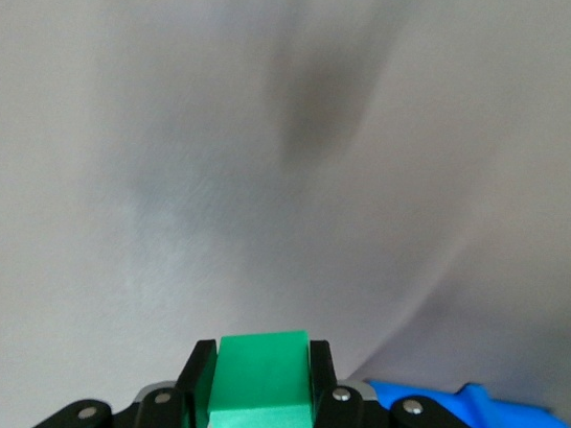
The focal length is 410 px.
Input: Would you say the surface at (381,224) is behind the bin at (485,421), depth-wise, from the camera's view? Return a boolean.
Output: false
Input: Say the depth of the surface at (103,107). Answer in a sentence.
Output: The surface at (103,107) has a depth from the camera of 8.6in.
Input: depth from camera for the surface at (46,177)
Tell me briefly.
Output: The depth at the surface at (46,177) is 9.4in.
